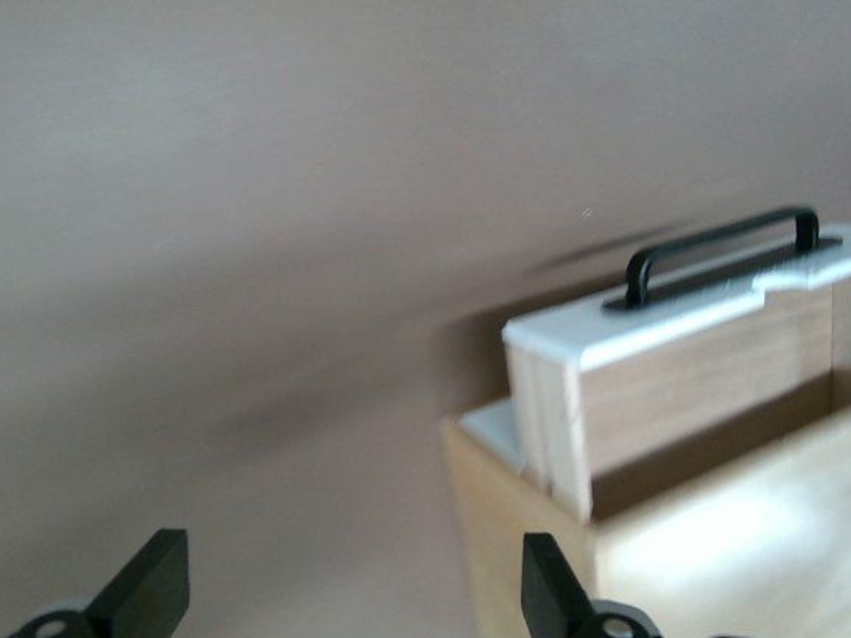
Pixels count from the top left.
Could you work out the full three-part move from my fingertips to the handle at (807, 220)? Answer in a sentence.
It needs 314 millimetres right, 119 millimetres up and 261 millimetres forward.
